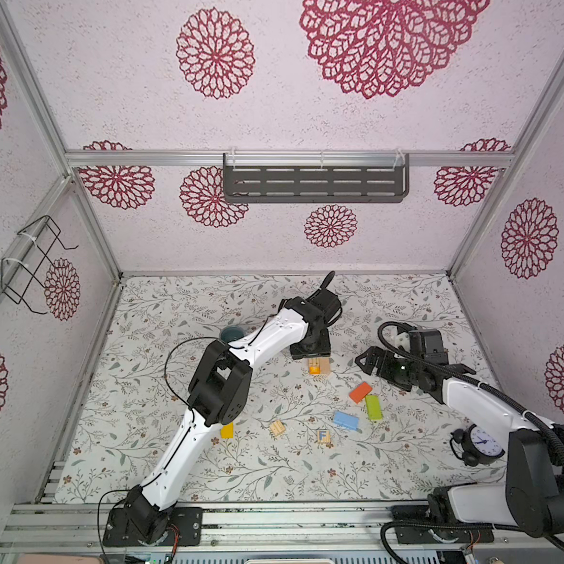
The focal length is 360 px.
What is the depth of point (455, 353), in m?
1.04
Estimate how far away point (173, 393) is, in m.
0.60
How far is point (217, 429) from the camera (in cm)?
63.3
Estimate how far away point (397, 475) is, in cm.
82.4
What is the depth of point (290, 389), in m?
0.96
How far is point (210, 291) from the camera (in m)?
1.19
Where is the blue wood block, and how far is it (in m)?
(340, 418), 0.902 m
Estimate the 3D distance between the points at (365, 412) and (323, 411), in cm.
10.7
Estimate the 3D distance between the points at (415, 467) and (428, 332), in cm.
35.0
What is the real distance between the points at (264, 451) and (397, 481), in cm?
31.3
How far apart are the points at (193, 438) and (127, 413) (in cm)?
37.9
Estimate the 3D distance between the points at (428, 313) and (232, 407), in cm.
78.8
